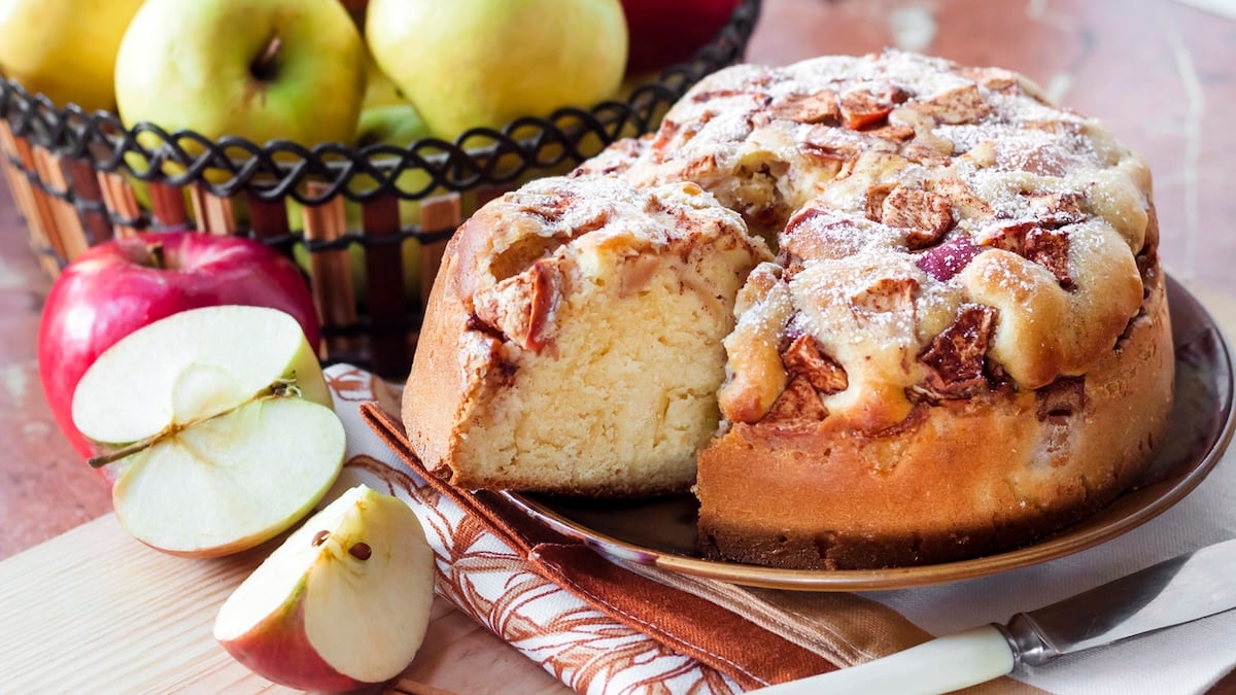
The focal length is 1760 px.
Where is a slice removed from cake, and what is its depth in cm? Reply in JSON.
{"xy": [579, 339], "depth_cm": 46.2}
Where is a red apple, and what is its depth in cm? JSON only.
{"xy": [155, 296], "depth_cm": 55.7}
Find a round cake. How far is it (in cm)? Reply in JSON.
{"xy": [906, 311], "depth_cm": 44.3}
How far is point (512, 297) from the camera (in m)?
0.451
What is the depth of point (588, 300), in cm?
45.7
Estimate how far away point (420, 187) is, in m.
0.596
